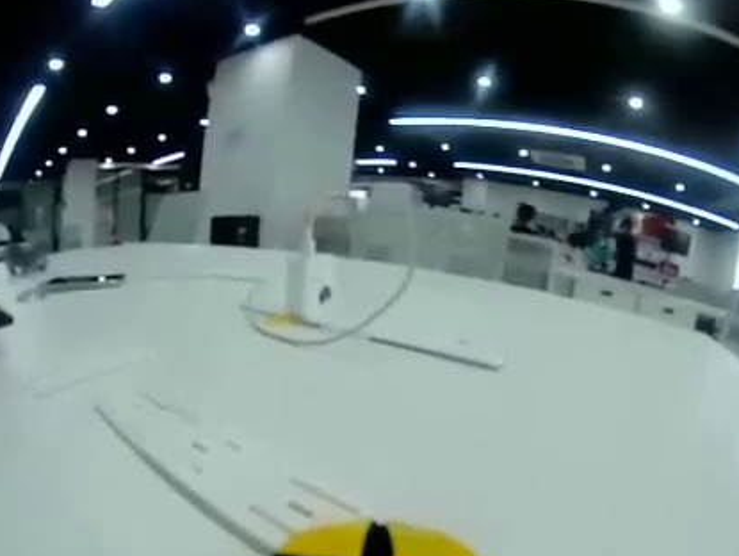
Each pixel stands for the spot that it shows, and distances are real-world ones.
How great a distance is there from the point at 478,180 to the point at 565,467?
537.9 cm

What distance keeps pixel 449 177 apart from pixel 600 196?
87.21 inches

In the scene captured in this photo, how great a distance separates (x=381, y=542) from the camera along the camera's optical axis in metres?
0.089

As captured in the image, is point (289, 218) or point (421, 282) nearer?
point (421, 282)

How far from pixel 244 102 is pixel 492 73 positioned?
7.940ft

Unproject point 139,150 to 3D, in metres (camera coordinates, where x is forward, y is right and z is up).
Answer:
(4.863, -3.530, 2.166)

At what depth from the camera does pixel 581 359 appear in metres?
0.345

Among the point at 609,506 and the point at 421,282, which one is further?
the point at 421,282

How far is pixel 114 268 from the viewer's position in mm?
708

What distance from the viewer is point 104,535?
8.4cm

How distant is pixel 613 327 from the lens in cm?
53.5

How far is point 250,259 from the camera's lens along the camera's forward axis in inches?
35.41

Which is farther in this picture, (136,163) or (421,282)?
(136,163)

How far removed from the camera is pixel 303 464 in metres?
0.150

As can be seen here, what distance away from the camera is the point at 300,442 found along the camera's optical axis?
0.168 m

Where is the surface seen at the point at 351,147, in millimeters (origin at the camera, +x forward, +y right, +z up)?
(3437, -167, 1260)

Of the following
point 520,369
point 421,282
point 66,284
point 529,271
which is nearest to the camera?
point 520,369

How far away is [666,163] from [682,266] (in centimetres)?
152.8

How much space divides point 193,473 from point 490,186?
18.389 ft

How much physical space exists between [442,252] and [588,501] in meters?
0.947

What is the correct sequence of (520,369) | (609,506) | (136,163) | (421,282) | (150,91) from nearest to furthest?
(609,506)
(520,369)
(421,282)
(150,91)
(136,163)

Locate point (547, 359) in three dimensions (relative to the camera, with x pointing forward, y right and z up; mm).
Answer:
(332, 175, -74)

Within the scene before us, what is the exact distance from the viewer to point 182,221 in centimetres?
167.5
